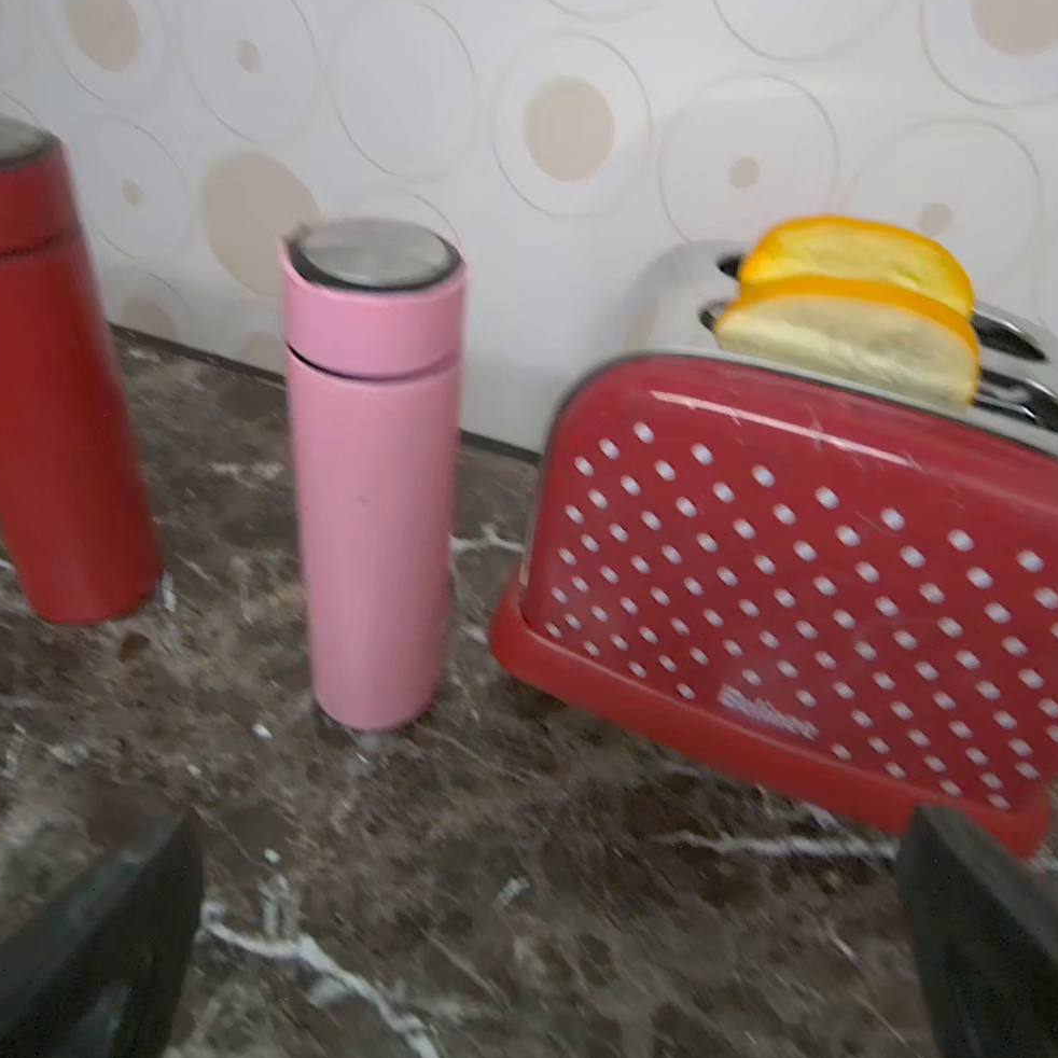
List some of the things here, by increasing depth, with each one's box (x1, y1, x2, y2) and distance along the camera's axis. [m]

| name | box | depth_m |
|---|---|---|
| pink thermos bottle | [281, 219, 465, 730] | 0.228 |
| bread slice | [714, 277, 980, 410] | 0.268 |
| bread slice | [738, 217, 974, 319] | 0.311 |

